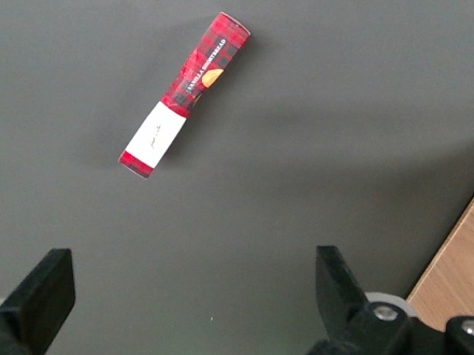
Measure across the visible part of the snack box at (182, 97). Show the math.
Actual size ≈ 22.6 cm
Opposite edges: (131, 169), (237, 21)
Size in pixels = √((237 − 131)² + (169 − 21)²) = 182 px
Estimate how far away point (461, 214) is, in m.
0.605
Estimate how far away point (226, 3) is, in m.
0.523
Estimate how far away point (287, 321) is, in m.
0.651
